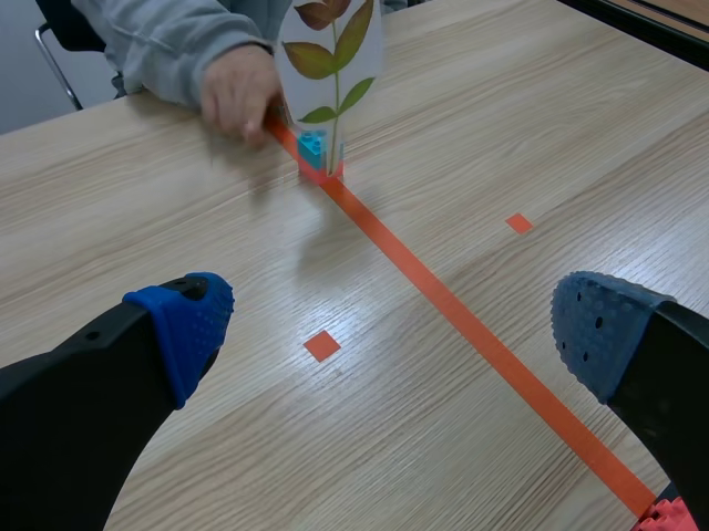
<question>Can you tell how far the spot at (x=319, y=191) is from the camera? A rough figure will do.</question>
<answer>41 centimeters</answer>
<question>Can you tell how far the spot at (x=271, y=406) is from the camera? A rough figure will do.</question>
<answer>30 centimeters</answer>
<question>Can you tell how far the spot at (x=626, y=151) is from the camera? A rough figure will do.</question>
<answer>46 centimeters</answer>
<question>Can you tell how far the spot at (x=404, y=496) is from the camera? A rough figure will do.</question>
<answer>27 centimeters</answer>
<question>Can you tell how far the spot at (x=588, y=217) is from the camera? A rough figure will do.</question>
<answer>41 centimeters</answer>
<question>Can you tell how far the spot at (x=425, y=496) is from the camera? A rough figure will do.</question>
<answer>27 centimeters</answer>
